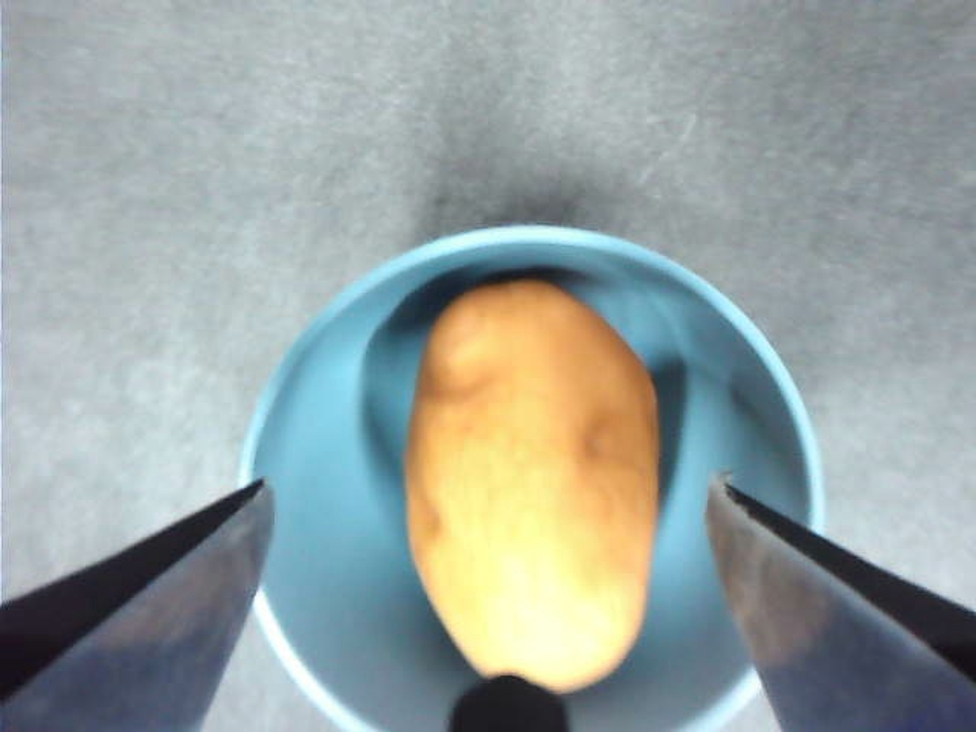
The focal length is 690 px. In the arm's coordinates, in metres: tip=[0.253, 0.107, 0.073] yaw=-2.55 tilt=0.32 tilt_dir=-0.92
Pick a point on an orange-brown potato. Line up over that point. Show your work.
Orange-brown potato: pixel (531, 479)
Where the gripper would land: (499, 495)
Gap right in the image ≈ 0.007 m
Gap up in the image ≈ 0.003 m
Image right, in the arm's axes = (cos(yaw), sin(yaw)) = (cos(-2.55), sin(-2.55)) = (-0.830, -0.558)
Image up, in the arm's axes = (-sin(yaw), cos(yaw)) = (0.558, -0.830)
Move = gap right × image right + gap up × image up = 0.007 × (-0.830, -0.558) + 0.003 × (0.558, -0.830) = (-0.004, -0.006) m
New position = tip + move = (0.253, 0.107) + (-0.004, -0.006) = (0.249, 0.101) m
Length of the move = √((-0.004)² + (-0.006)²) = 0.007 m
Already lined up (within 0.02 m)? 0.007 < 0.02, so yes
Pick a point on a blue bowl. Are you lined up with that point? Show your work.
Blue bowl: pixel (313, 502)
Where the gripper would land: (499, 495)
Gap right in the image ≈ -0.044 m
Gap up in the image ≈ -0.009 m
Image right, in the arm's axes = (cos(yaw), sin(yaw)) = (cos(-2.55), sin(-2.55)) = (-0.830, -0.558)
Image up, in the arm's axes = (-sin(yaw), cos(yaw)) = (0.558, -0.830)
Move = gap right × image right + gap up × image up = -0.044 × (-0.830, -0.558) + (-0.009) × (0.558, -0.830) = (0.031, 0.032) m
New position = tip + move = (0.253, 0.107) + (0.031, 0.032) = (0.284, 0.139) m
Length of the move = √(0.031² + 0.032²) = 0.045 m
Lined up (within 0.02 m)? 0.045 ≥ 0.02, so no
